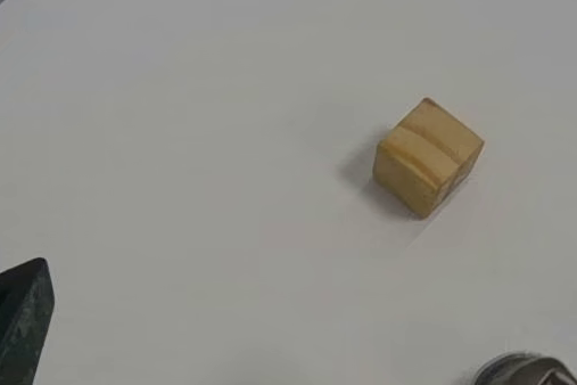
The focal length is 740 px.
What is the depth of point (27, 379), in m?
0.11
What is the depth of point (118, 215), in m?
0.27
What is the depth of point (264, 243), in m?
0.26
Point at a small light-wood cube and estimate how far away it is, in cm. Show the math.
Position in the image: (428, 149)
Opposite edges: (393, 193), (456, 120)
Size in the image = sqrt((456 - 393)**2 + (193 - 120)**2) = 96 px
Actual size ~ 3.1 cm
Depth = focal length * actual size / size in the image = 740 * 3.1 / 96 = 23.9 cm
